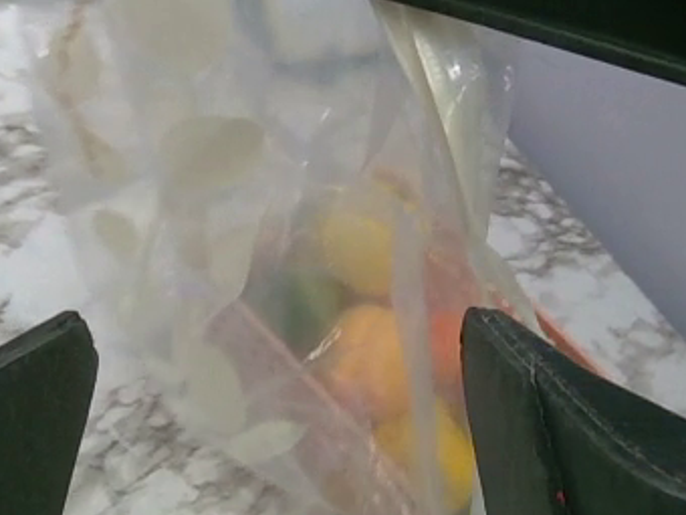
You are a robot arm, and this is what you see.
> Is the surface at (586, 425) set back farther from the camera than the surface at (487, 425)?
No.
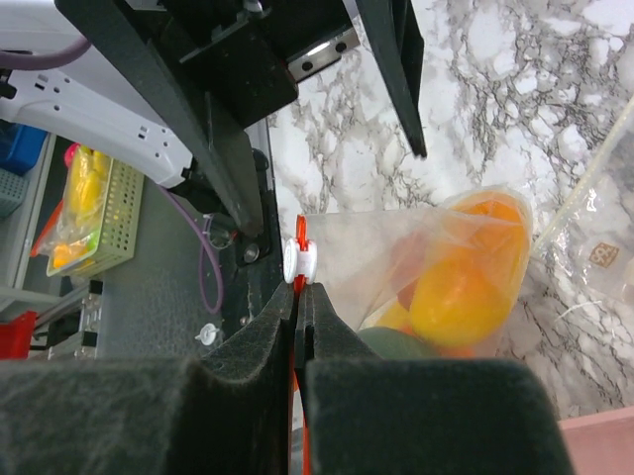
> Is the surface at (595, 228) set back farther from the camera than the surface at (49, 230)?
No.
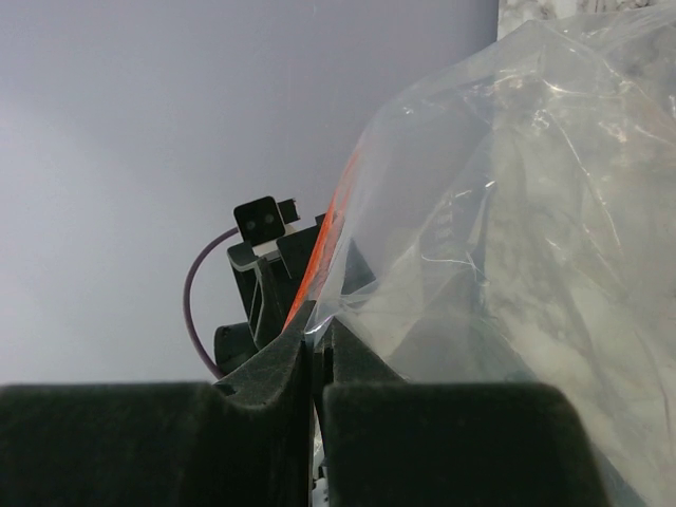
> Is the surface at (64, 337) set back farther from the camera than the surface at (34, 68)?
Yes.
